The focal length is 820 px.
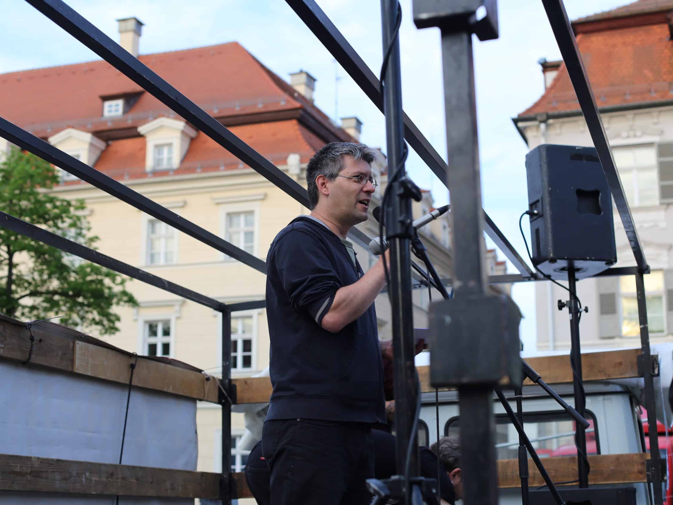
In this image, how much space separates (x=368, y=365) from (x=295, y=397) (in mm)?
244

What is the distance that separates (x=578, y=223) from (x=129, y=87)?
2638 cm

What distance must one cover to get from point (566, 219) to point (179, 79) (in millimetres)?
26740

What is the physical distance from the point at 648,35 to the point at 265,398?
20.7m

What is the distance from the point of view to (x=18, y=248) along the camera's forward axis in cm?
1704

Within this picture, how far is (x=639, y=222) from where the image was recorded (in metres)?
20.3

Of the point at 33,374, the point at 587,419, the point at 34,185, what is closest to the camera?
the point at 33,374

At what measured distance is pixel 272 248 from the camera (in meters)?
2.60

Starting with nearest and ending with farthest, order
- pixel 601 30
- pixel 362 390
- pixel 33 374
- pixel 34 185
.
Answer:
1. pixel 362 390
2. pixel 33 374
3. pixel 34 185
4. pixel 601 30

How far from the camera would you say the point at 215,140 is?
10.2 ft

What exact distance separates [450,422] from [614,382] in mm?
1008

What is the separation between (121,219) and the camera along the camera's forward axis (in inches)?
991

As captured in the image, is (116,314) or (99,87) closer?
(116,314)

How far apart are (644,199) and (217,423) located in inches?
507

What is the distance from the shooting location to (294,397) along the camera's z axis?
2372 mm

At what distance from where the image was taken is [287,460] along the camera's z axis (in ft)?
7.67

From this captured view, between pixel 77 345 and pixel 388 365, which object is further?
pixel 77 345

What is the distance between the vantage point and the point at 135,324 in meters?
24.6

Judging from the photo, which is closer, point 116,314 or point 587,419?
point 587,419

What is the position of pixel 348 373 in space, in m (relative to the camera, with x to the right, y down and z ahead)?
(0.03, 0.35, 2.38)

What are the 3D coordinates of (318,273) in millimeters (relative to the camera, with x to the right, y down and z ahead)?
(-54, 63, 2402)

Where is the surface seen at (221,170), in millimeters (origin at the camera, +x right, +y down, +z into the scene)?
(-3355, -2391, 23964)

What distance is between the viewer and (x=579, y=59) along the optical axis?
99.5 inches
